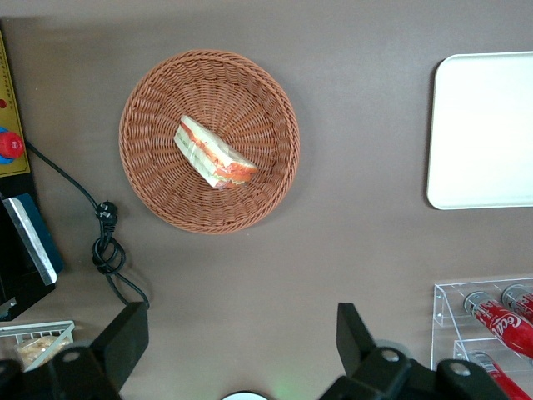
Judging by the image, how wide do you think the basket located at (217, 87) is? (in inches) Approx. 11.3 inches.
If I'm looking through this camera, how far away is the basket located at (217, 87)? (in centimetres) Approx. 53.8 centimetres.
